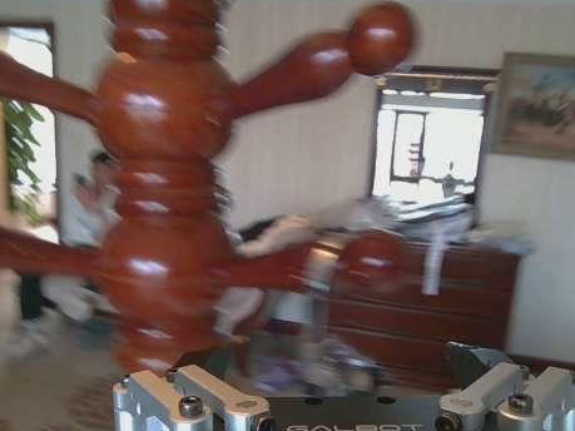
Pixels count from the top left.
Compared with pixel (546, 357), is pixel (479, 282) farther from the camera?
no
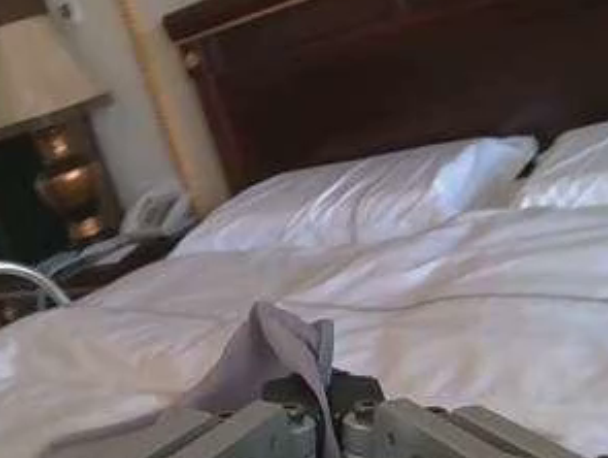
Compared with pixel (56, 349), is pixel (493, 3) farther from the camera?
yes
